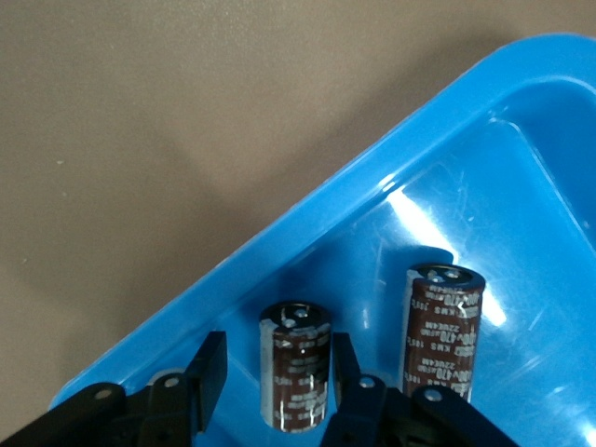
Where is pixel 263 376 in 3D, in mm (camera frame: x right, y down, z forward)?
(-16, 61, 148)

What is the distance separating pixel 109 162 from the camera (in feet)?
0.50

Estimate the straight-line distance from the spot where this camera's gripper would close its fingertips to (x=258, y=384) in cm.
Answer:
2.1

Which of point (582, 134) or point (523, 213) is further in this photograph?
point (523, 213)

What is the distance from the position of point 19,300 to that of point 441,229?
0.642 ft

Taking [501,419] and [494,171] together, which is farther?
[501,419]

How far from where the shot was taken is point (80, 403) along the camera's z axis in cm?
10.3

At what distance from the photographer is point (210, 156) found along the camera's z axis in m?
0.15

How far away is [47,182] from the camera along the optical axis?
0.15m

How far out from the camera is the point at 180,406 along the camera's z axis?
3.87 inches

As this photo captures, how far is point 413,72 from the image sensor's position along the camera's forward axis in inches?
5.63

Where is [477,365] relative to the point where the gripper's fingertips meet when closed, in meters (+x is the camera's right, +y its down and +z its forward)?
(0.095, 0.004, 0.007)

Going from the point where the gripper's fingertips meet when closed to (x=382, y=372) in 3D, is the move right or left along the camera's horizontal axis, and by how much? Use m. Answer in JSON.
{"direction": "right", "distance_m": 0.049}

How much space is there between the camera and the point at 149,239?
16.0 centimetres

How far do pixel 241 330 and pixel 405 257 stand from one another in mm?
81

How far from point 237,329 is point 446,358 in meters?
0.09

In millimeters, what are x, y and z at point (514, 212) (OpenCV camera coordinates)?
(91, -6, 153)

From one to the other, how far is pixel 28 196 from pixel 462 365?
0.637ft

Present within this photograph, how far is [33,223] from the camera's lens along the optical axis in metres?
0.16

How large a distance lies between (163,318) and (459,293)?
0.11m

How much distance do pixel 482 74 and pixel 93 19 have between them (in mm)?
144

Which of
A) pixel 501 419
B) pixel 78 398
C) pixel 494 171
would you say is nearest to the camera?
pixel 78 398

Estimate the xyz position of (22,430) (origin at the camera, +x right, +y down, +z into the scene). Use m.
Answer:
(-0.072, 0.052, 0.093)

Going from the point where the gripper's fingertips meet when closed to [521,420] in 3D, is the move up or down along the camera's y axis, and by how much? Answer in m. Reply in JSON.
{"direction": "down", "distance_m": 0.034}

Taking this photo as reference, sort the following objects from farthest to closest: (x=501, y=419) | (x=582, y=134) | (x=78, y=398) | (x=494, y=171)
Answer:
(x=501, y=419) → (x=494, y=171) → (x=582, y=134) → (x=78, y=398)

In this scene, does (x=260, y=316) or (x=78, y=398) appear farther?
(x=260, y=316)

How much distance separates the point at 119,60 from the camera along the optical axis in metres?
0.14
